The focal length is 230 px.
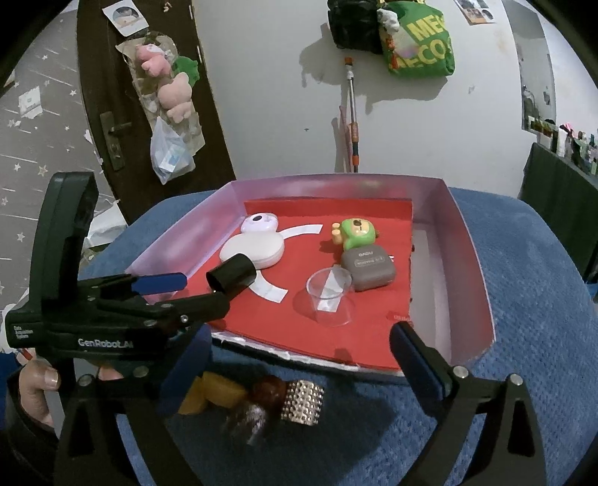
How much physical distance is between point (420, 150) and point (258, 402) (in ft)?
4.05

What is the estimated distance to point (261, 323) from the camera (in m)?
0.20

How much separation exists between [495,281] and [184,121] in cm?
122.6

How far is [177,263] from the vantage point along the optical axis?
26.4 centimetres

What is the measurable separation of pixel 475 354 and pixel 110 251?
0.67 m

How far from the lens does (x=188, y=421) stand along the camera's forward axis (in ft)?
0.44

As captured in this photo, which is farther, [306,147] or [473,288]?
[306,147]

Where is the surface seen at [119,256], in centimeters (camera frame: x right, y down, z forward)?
(-39.1, -0.7, 38.4)

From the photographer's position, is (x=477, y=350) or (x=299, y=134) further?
(x=299, y=134)

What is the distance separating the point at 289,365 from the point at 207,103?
141.8cm

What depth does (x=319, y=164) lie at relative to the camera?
1.21 m

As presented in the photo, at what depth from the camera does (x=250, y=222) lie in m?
0.31

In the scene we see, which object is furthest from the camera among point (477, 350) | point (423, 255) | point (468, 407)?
point (423, 255)

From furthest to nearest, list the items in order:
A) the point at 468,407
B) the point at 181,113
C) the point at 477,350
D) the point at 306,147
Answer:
1. the point at 306,147
2. the point at 181,113
3. the point at 477,350
4. the point at 468,407

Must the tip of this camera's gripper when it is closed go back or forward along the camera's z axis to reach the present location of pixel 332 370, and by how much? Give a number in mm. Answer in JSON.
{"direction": "forward", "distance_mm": 22}

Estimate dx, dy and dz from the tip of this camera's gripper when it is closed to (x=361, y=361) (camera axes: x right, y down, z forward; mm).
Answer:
(45, 38, 24)

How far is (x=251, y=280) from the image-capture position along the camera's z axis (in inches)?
9.31

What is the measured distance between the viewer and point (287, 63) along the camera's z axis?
0.85m

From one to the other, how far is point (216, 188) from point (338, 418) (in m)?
1.36

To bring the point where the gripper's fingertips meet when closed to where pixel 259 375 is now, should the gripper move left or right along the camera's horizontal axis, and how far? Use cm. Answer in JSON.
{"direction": "left", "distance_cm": 3.3}

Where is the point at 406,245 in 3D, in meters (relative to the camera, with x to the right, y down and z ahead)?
(0.121, -0.017, 0.240)

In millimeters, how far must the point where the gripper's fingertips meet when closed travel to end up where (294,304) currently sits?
85

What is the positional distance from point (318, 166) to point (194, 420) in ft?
4.21

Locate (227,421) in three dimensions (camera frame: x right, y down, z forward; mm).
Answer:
(-48, 107, 118)

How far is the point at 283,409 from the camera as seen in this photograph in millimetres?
123

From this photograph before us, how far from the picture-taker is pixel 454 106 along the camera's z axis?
73.0 centimetres

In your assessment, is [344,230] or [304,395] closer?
[304,395]
